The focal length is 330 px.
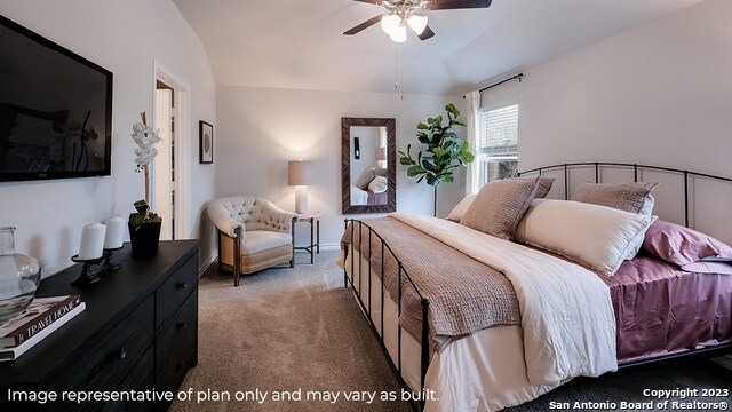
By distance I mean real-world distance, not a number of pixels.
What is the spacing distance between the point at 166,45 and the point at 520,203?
3122 mm

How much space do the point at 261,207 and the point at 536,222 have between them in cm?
333

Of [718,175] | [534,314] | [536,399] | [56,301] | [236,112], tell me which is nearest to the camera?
[56,301]

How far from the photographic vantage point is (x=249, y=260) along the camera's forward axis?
3590mm

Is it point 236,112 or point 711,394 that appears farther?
point 236,112

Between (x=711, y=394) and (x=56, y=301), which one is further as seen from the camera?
(x=711, y=394)

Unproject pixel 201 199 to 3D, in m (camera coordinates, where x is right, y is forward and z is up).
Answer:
(-1.92, 3.86, 0.07)

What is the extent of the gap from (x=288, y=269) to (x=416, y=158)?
2.61 metres

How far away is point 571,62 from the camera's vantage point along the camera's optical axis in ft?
10.5

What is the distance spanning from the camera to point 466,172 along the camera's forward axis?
5.19m

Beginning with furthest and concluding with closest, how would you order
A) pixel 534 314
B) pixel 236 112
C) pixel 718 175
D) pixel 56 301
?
pixel 236 112 > pixel 718 175 > pixel 534 314 > pixel 56 301

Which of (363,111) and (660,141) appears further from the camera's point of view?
(363,111)

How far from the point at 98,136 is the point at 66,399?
136 cm

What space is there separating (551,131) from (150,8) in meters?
3.74

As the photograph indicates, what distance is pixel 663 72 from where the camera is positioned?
2.41 meters

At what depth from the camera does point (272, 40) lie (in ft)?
12.4

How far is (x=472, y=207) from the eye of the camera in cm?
284

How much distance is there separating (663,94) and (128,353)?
3.54 m

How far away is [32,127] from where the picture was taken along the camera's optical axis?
1.29m

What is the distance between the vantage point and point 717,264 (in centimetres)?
186

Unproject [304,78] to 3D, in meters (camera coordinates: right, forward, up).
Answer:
(-0.85, 4.59, 1.77)

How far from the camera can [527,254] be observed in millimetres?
1921

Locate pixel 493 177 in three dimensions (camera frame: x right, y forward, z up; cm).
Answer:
(182, 471, 40)
